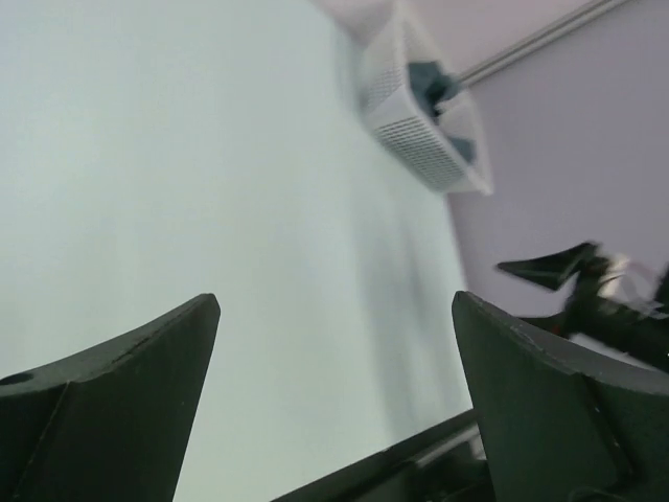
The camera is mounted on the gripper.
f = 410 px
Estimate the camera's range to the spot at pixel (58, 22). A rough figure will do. Approximately 32 centimeters
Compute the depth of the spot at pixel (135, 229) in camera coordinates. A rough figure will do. Approximately 33 centimeters
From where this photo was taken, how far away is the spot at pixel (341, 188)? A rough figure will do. Approximately 58 centimeters
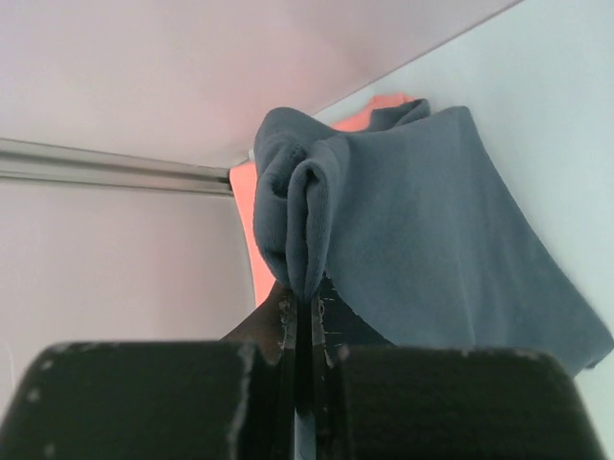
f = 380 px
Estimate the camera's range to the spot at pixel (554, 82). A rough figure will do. Approximately 26 centimeters
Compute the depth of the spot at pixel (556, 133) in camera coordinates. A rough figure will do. Approximately 26 centimeters
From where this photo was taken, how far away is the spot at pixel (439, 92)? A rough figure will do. Approximately 31 centimeters
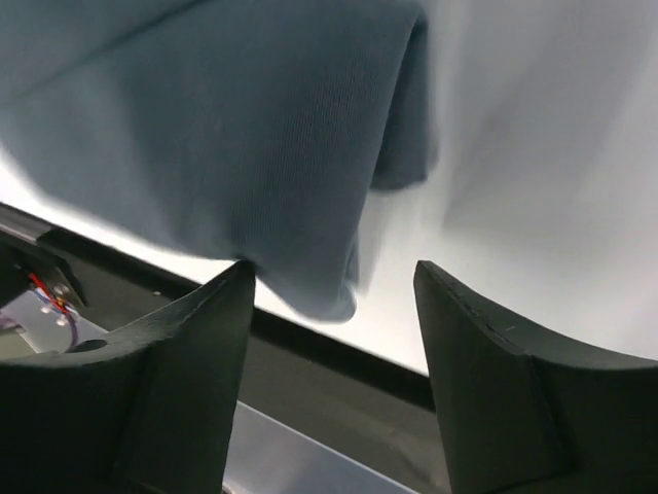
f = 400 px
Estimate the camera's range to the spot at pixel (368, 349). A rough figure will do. Approximately 25 centimeters
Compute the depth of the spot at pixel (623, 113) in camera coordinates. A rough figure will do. Approximately 12 centimeters
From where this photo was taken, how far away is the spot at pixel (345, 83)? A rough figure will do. Approximately 15 centimeters
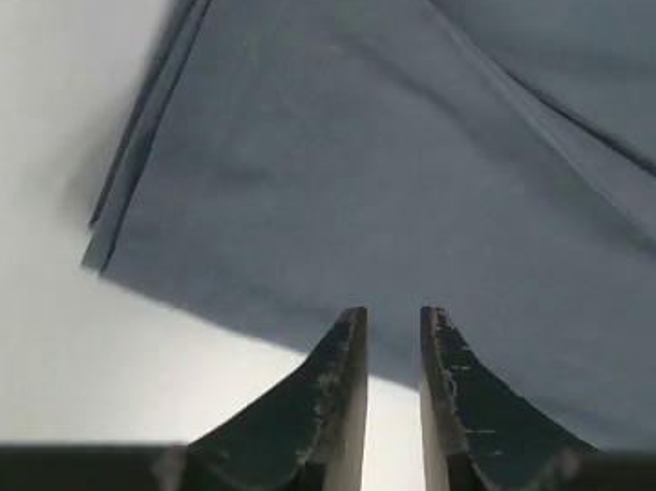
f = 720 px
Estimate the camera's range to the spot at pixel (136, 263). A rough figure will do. Approximately 26 centimeters
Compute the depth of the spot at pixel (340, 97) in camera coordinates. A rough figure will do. Approximately 26 centimeters
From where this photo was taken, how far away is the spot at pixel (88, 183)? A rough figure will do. Approximately 26 centimeters
